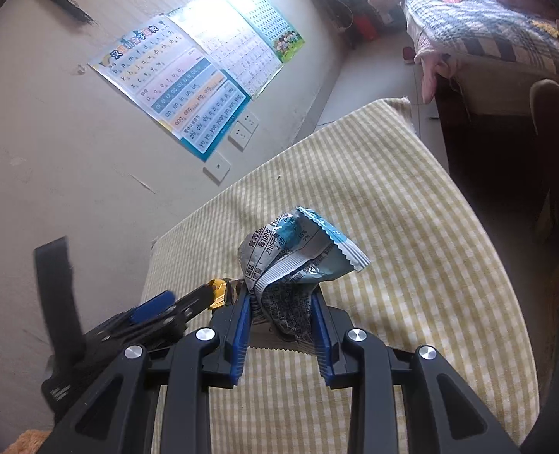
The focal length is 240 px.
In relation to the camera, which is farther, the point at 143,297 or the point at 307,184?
the point at 143,297

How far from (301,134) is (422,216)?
1.113 meters

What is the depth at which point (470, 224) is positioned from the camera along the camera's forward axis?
0.150 metres

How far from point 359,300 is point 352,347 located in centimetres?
12.1

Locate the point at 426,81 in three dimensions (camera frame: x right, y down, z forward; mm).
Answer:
(253, -253, 296)

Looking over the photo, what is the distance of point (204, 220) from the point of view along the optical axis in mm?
425

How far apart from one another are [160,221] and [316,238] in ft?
2.295

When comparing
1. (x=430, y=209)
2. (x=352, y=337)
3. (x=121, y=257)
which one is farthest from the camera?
(x=121, y=257)

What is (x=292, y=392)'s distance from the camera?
0.549 feet

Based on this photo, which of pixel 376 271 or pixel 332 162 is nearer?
pixel 376 271

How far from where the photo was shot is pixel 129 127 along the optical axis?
0.586m

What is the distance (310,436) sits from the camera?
13.4 centimetres

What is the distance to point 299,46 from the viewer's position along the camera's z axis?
1.186m

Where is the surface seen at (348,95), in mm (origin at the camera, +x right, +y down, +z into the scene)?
(428, -815, 1268)

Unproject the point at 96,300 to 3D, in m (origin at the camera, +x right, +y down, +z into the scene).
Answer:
(-0.537, 0.211, 0.523)

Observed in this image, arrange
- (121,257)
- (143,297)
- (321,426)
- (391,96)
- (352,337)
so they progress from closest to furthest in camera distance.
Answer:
(352,337) → (321,426) → (143,297) → (121,257) → (391,96)

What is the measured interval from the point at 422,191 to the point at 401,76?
4.494 ft

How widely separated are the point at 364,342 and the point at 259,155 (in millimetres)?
988

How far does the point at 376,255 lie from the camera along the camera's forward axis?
195mm

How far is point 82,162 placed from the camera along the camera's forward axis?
487 millimetres

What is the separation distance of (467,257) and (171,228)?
2.492 feet

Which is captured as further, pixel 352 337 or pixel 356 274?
pixel 356 274

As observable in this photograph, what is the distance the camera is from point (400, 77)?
3.489 feet
